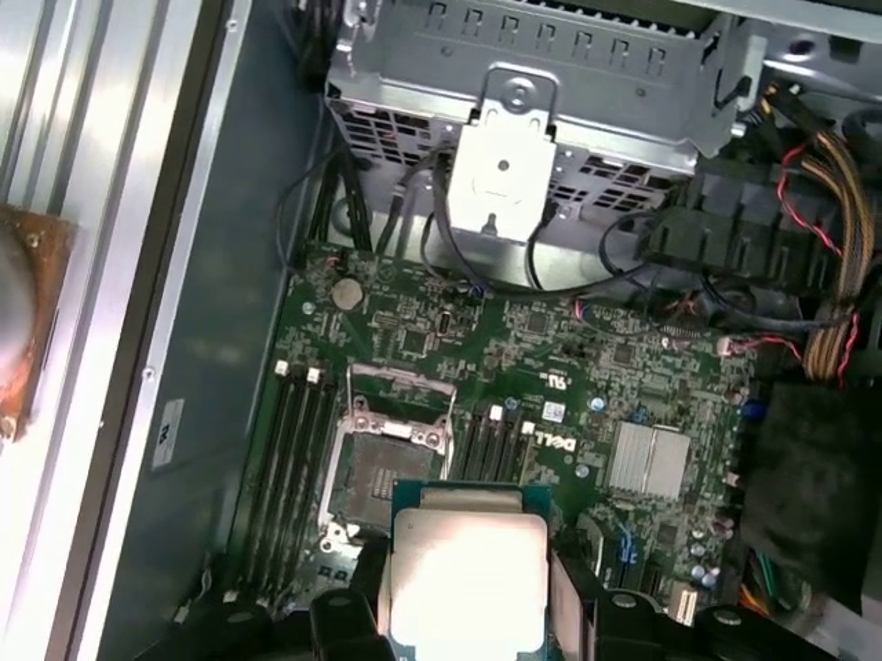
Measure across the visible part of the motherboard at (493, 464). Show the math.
Real size ≈ 30.1 cm
Endpoints: (258, 416), (715, 511)
Size in pixels = sqrt((715 - 258)^2 + (511 - 416)^2) = 467 px
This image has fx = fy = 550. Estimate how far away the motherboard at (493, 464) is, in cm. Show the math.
Depth = focal length * real size / size in pixels = 550 * 30.1 / 467 = 35.4 cm
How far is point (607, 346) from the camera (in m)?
0.353
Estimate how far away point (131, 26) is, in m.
0.387
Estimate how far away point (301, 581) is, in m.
0.351
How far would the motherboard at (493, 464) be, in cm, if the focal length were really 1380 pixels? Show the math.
Depth = focal length * real size / size in pixels = 1380 * 30.1 / 467 = 88.9 cm
